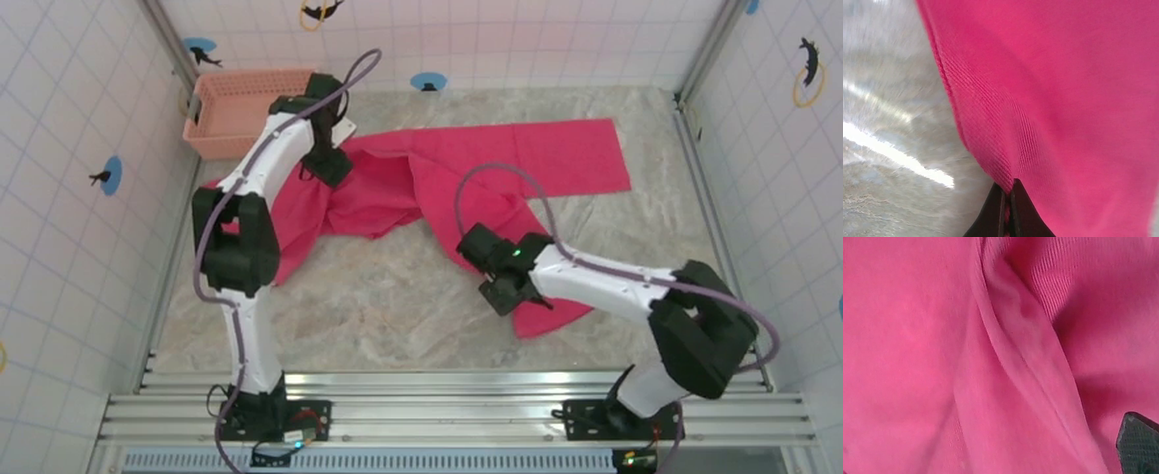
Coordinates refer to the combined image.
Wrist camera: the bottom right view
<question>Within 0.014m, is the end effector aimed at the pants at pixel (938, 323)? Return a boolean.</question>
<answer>false</answer>
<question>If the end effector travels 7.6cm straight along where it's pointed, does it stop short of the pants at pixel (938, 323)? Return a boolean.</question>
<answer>true</answer>
